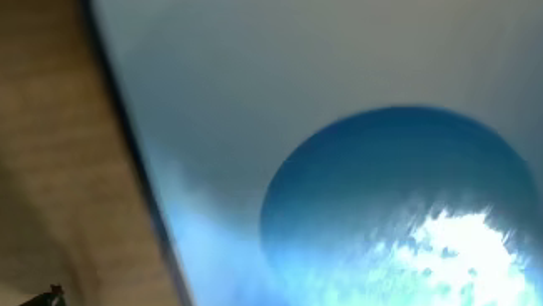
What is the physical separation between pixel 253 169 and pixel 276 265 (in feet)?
0.060

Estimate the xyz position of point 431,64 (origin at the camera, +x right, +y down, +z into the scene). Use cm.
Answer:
(2.3, -1.3, 7.6)

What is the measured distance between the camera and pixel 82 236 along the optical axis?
0.100 metres

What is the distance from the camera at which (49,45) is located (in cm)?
8.4

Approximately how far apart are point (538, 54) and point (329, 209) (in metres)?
0.040

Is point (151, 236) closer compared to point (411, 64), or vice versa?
point (411, 64)

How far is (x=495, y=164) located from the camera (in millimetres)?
82

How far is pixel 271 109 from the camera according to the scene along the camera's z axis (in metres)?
0.081

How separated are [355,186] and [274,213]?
1.4 cm

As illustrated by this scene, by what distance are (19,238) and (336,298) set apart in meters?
0.057

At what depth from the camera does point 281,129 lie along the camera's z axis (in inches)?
3.25

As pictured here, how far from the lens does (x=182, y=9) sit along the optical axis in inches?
3.01

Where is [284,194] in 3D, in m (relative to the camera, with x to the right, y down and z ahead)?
(0.002, 0.007, 0.087)

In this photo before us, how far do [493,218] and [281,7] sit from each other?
0.158 ft

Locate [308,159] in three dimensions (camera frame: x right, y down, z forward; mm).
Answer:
(6, 1, 84)

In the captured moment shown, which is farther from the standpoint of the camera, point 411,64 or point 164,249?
point 164,249

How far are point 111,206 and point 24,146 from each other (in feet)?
0.054

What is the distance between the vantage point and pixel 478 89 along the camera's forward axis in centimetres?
7.7

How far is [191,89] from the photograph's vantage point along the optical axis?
0.268 feet

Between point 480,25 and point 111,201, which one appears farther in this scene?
point 111,201

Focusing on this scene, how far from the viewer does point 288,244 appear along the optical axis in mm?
91
